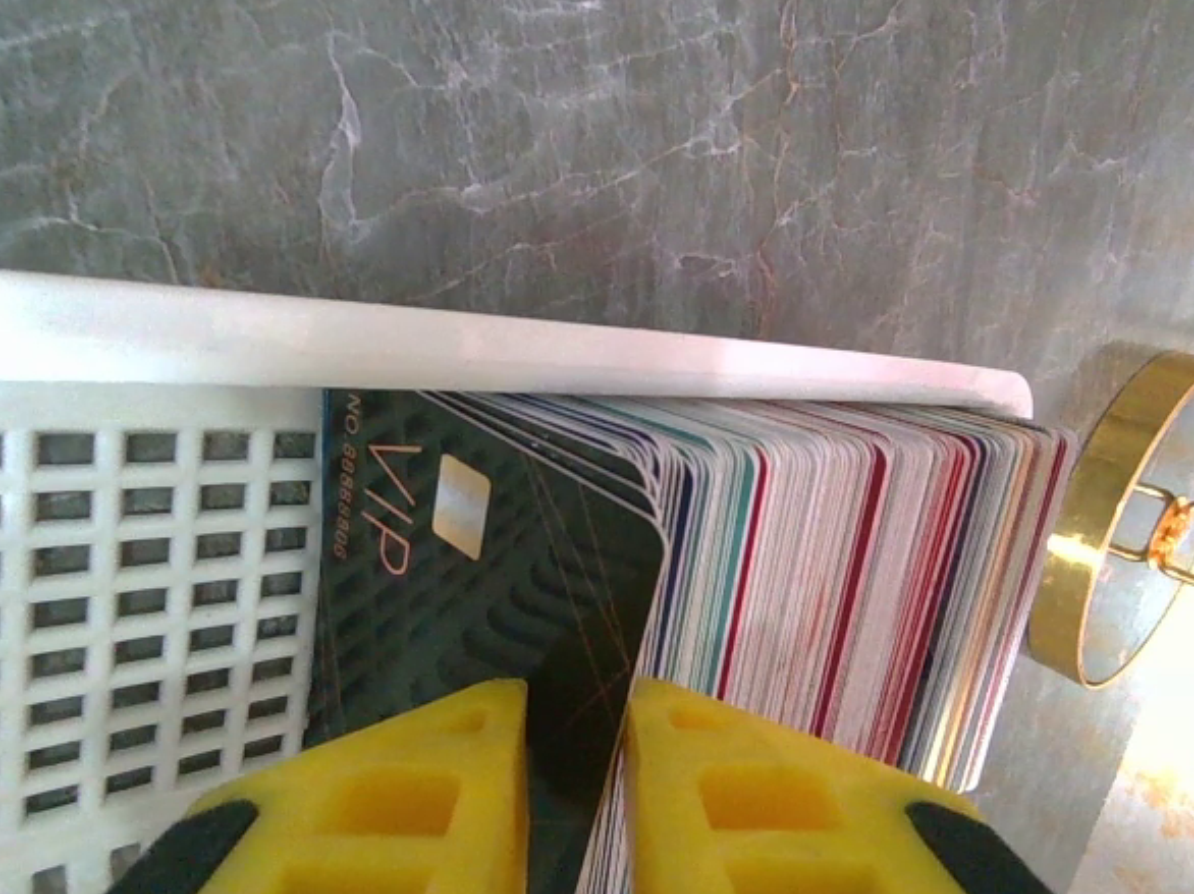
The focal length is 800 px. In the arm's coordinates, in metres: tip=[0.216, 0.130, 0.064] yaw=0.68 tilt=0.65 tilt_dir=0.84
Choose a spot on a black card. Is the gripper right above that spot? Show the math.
Black card: at (490, 587)
Going straight down, the gripper lands at: (395, 543)
Gap right in the image ≈ -0.005 m (as if seen from straight overhead; perspective puts the point's pixel right of the landing spot)
Gap up in the image ≈ 0.014 m (as if seen from straight overhead; perspective puts the point's pixel below the landing spot)
Image right, in the arm's axes = (cos(yaw), sin(yaw)) = (cos(0.68), sin(0.68)) = (0.778, 0.629)
Image up, in the arm's axes = (-sin(yaw), cos(yaw)) = (-0.629, 0.778)
Move = gap right * image right + gap up * image up = -0.005 * (0.778, 0.629) + 0.014 * (-0.629, 0.778) = (-0.013, 0.008) m
New position = tip + move = (0.216, 0.130) + (-0.013, 0.008) = (0.203, 0.138) m
Distance to move = sqrt((-0.013)^2 + 0.008^2) = 0.015 m
Lined up (within 0.02 m)? 0.015 < 0.02, so yes
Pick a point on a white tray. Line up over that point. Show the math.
White tray: at (102, 546)
Going straight down, the gripper lands at: (395, 543)
Gap right in the image ≈ -0.041 m
Gap up in the image ≈ 0.013 m
Image right, in the arm's axes = (cos(yaw), sin(yaw)) = (cos(0.68), sin(0.68)) = (0.778, 0.629)
Image up, in the arm's axes = (-sin(yaw), cos(yaw)) = (-0.629, 0.778)
Move = gap right * image right + gap up * image up = -0.041 * (0.778, 0.629) + 0.013 * (-0.629, 0.778) = (-0.040, -0.016) m
New position = tip + move = (0.216, 0.130) + (-0.040, -0.016) = (0.176, 0.114) m
Distance to move = sqrt((-0.040)^2 + (-0.016)^2) = 0.043 m
Lined up already (within 0.02 m)? 0.043 >= 0.02, so no
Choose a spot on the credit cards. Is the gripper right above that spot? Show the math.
Credit cards: at (836, 546)
Going straight down, the gripper lands at: (395, 543)
Gap right in the image ≈ 0.042 m
Gap up in the image ≈ 0.010 m
Image right, in the arm's axes = (cos(yaw), sin(yaw)) = (cos(0.68), sin(0.68)) = (0.778, 0.629)
Image up, in the arm's axes = (-sin(yaw), cos(yaw)) = (-0.629, 0.778)
Move = gap right * image right + gap up * image up = 0.042 * (0.778, 0.629) + 0.010 * (-0.629, 0.778) = (0.026, 0.034) m
New position = tip + move = (0.216, 0.130) + (0.026, 0.034) = (0.242, 0.164) m
Distance to move = sqrt(0.026^2 + 0.034^2) = 0.043 m
Lined up (within 0.02 m)? 0.043 >= 0.02, so no
